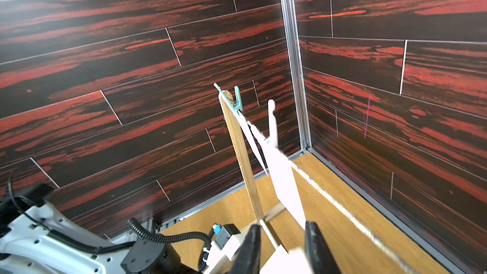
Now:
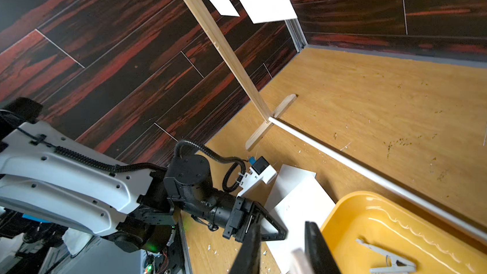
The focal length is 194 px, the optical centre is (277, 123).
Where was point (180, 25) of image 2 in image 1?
[213, 110]
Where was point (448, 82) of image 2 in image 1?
[413, 265]
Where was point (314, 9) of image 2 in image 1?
[324, 133]
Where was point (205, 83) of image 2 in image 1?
[214, 157]
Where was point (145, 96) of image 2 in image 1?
[159, 156]
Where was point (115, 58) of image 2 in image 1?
[150, 122]
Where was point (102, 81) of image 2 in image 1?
[130, 138]
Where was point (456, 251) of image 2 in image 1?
out of view
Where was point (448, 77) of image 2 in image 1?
[414, 259]
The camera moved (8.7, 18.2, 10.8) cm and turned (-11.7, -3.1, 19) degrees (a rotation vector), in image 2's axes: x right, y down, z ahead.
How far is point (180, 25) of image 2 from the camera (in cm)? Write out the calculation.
Match in image 1: (213, 110)
Lens distortion: small, but non-square pixels can throw off triangulation
Estimated depth ≈ 64.3 cm
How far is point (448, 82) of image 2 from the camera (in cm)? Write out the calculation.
Match in image 1: (413, 265)
Lens distortion: small, but non-square pixels can throw off triangulation
Estimated depth ≈ 41.3 cm
